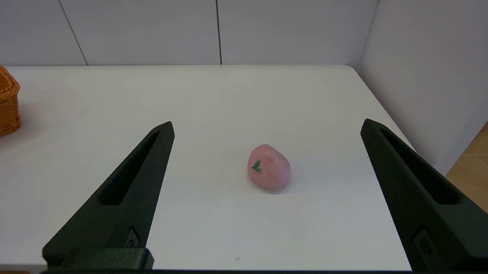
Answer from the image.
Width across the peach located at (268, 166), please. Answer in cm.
About 6.4 centimeters across.

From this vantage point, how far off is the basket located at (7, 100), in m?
It's 0.445 meters away.

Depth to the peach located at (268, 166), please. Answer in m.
I'd say 0.333 meters.

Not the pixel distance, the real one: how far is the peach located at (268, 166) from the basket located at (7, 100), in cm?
Looks like 48.8 centimeters.

